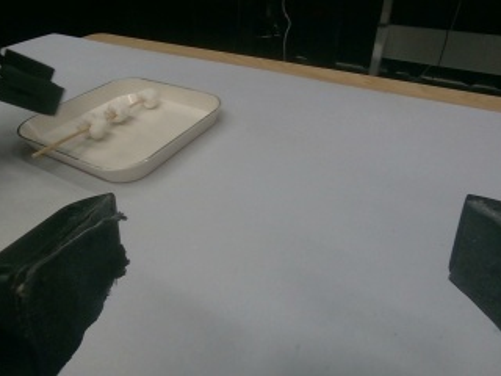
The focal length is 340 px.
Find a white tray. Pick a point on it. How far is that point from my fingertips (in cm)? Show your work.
Where the fingertips would meet: at (276, 207), depth ≈ 11.2 cm
White tray: at (119, 157), depth ≈ 29.7 cm
Forward = object depth − fingertip depth = 29.7 − 11.2 = 18.5 cm
Right of the fingertips ≈ -12.2 cm
Down from the fingertips ≈ -3.3 cm
Distance = √(forward² + right² + down²) = √(18.5² + (-12.2)² + (-3.3)²) = 22.4 cm
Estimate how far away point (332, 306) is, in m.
0.18
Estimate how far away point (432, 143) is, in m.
0.31
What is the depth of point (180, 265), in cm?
20.7
